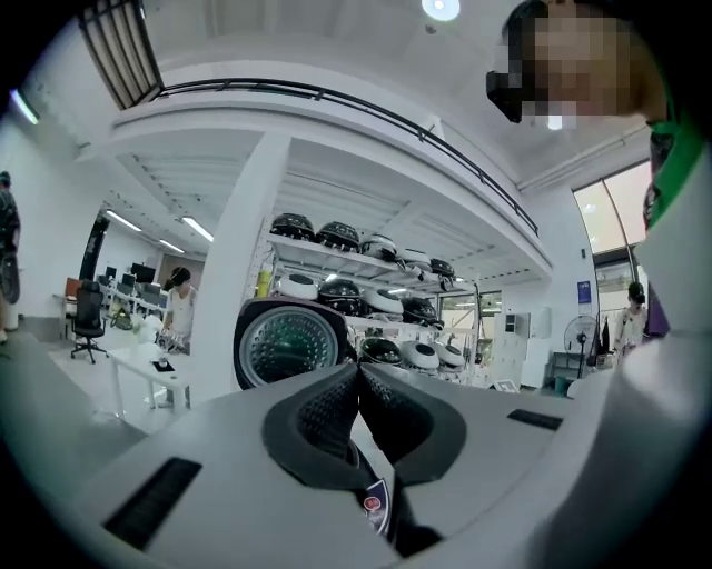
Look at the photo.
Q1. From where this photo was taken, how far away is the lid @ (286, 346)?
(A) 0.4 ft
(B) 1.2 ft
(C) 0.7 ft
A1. B

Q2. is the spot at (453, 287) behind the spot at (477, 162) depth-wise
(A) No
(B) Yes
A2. A

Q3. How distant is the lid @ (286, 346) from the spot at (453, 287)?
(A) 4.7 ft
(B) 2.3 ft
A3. A

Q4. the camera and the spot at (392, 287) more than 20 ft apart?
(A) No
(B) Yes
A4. A

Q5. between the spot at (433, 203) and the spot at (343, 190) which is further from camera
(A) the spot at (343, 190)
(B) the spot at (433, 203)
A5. A

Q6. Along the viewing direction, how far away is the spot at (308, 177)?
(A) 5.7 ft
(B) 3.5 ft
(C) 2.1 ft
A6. A

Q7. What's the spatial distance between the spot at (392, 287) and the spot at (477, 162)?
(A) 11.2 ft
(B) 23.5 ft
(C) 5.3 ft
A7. A

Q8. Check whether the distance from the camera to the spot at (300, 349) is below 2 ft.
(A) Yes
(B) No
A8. A

